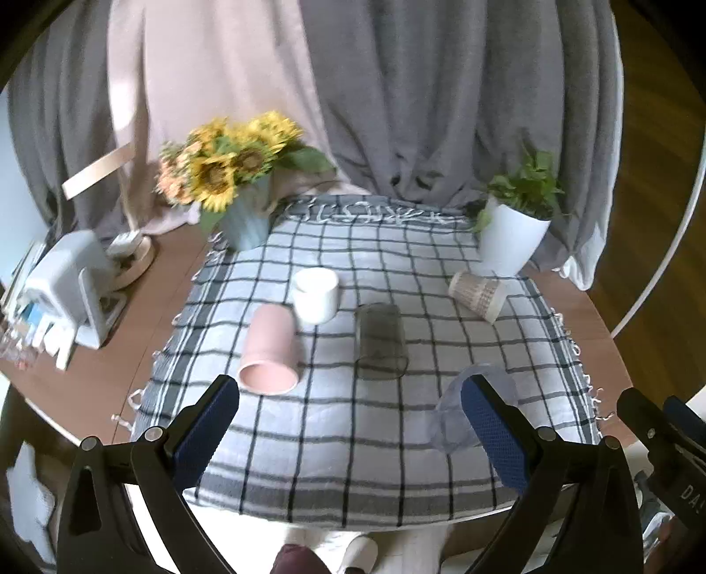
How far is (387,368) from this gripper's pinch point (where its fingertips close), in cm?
24.4

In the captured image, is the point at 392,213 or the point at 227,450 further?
the point at 392,213

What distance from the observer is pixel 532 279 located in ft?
1.701

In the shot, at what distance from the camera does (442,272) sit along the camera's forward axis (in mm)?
508

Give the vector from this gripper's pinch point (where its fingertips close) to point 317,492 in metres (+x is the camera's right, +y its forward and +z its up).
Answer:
(-0.036, 0.114, -0.179)

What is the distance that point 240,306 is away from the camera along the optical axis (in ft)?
1.407

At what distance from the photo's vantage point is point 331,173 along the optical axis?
59.8 centimetres

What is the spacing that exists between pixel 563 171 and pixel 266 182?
621 mm

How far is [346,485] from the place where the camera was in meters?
0.252

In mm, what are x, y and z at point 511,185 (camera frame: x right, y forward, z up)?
(286, 388, 202)

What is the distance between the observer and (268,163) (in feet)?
1.207

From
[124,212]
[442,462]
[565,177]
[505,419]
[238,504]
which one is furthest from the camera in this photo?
[124,212]

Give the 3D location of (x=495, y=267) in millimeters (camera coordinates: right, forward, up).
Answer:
(309, 515, 69)

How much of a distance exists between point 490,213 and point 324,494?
20.88 inches

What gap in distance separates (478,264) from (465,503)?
46.0 centimetres

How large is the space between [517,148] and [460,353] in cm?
45.6

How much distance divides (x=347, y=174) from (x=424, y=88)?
0.957 ft

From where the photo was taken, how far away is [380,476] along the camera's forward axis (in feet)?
0.856

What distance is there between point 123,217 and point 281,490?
79.4 centimetres

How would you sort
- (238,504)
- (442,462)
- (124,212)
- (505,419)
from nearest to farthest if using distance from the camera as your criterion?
(505,419), (238,504), (442,462), (124,212)

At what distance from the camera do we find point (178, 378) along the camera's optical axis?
1.078 ft

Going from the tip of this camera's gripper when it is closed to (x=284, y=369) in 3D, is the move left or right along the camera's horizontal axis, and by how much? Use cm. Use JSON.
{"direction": "left", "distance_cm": 7.8}

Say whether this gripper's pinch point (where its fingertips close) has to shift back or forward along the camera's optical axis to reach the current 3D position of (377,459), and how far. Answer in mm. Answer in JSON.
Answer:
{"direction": "forward", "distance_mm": 145}

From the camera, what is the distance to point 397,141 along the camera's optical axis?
504mm

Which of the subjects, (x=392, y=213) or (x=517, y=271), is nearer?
(x=517, y=271)

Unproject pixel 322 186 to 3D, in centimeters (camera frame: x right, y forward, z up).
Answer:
(-6.7, 62.0, 27.8)
